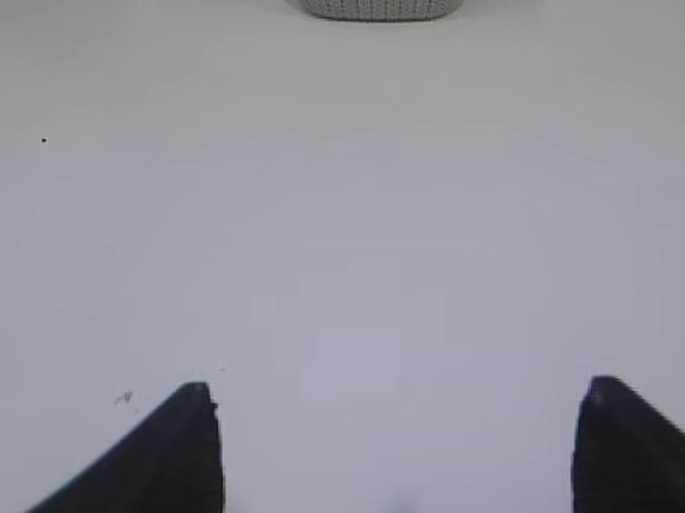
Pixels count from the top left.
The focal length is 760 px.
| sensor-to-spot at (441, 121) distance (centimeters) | 47 |
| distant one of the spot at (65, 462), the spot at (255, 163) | spot at (255, 163) |
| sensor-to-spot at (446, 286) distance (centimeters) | 40 |
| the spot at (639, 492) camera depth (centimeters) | 9 |
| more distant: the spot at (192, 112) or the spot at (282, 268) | spot at (192, 112) |
